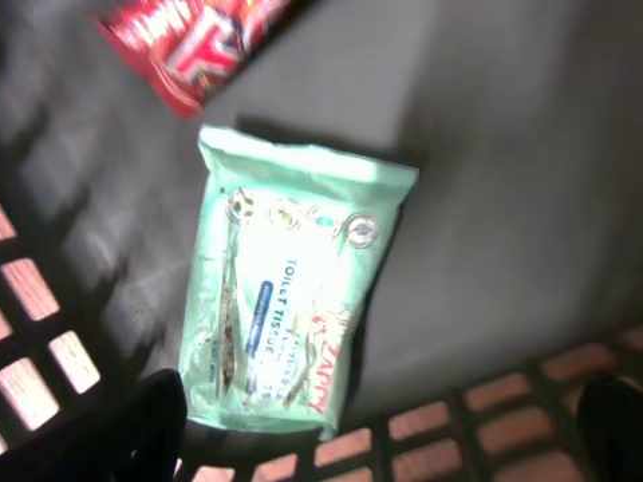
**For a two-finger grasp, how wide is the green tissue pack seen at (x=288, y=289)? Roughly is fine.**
0.07m.

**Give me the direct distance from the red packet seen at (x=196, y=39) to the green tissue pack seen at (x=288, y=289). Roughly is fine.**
0.10m.

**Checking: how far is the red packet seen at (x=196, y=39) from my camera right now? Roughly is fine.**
0.16m.

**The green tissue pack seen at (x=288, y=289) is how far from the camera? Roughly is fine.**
0.18m.

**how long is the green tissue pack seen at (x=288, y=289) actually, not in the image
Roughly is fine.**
0.12m.

